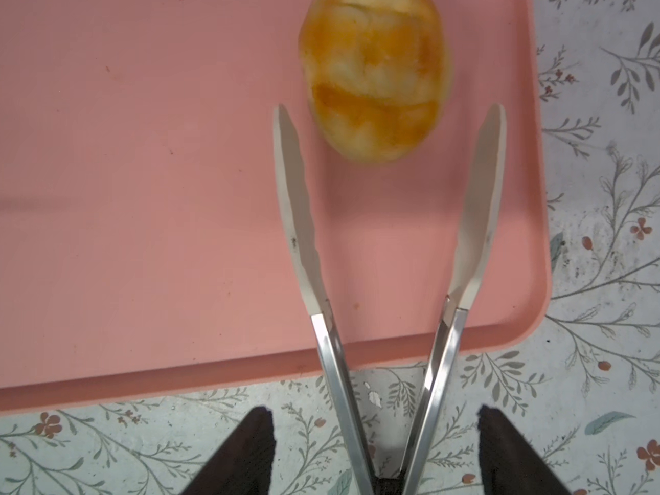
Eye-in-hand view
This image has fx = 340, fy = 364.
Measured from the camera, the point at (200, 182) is 20 centimetres away.
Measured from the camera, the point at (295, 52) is 19 centimetres away.
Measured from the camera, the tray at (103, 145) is 21 centimetres away.
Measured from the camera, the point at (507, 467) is 7 centimetres away.
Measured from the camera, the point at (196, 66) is 20 centimetres away.
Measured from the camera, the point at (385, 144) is 15 centimetres away.
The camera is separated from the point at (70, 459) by 23 centimetres.
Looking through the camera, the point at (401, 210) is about 19 centimetres away.
